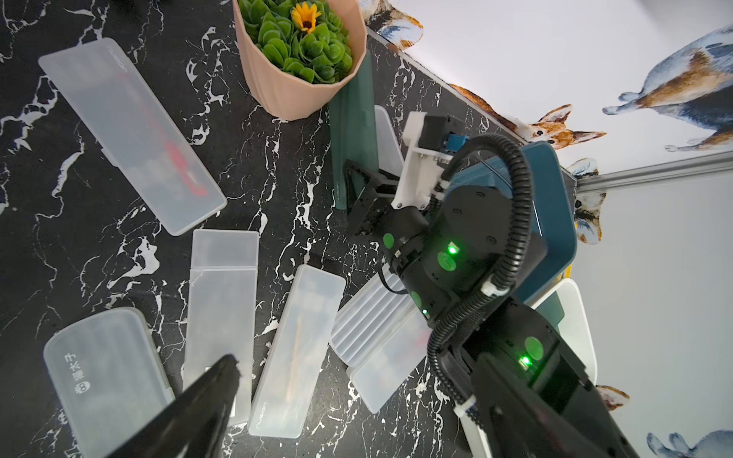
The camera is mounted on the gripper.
[request] I need to know which of point (632,291) and point (362,184) is farther from the camera.
1. point (362,184) 2. point (632,291)
[reply] 2. point (632,291)
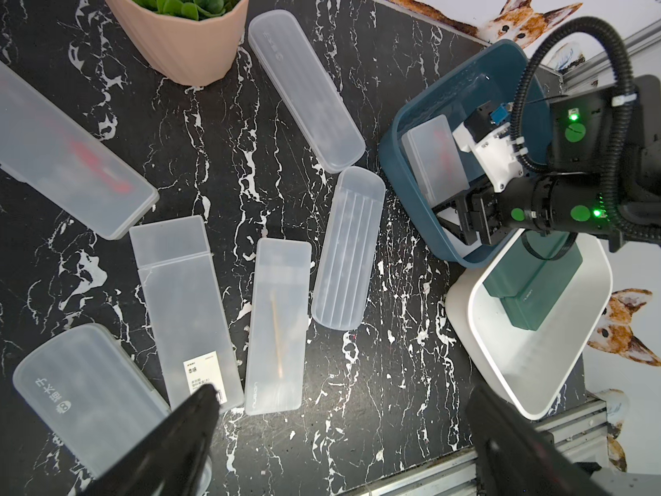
[request] I need to know which of point (176,295) and point (611,466) is farther from the camera.
1. point (176,295) 2. point (611,466)
[reply] 2. point (611,466)
